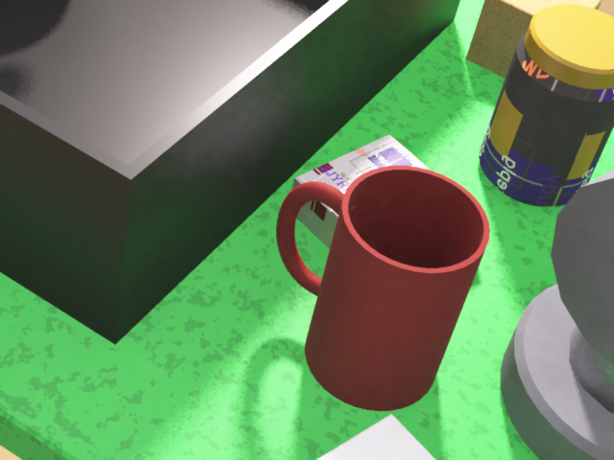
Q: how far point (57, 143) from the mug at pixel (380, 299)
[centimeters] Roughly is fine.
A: Roughly 17 cm
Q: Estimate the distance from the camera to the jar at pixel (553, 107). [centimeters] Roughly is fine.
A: Roughly 73 cm
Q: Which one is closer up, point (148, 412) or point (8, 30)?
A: Point (148, 412)
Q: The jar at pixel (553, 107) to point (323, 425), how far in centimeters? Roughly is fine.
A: Roughly 24 cm
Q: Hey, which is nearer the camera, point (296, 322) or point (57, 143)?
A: Point (57, 143)
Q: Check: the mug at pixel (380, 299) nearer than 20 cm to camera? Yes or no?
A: No
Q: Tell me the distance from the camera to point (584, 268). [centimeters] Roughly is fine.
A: Roughly 58 cm
